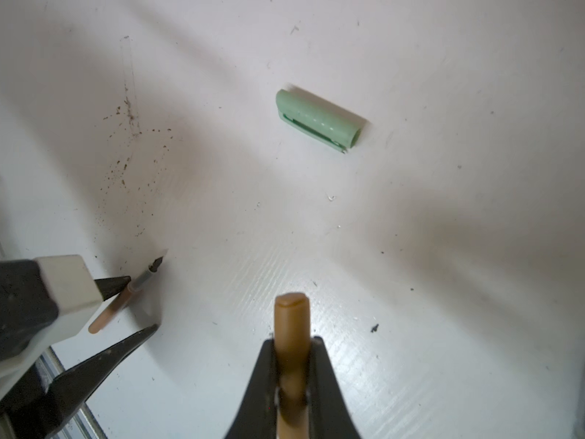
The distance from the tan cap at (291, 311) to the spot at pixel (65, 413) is 17 cm.
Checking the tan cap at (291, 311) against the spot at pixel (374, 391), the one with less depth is the tan cap at (291, 311).
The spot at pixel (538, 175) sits 12 cm from the camera.
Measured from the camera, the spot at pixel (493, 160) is 13 cm away.
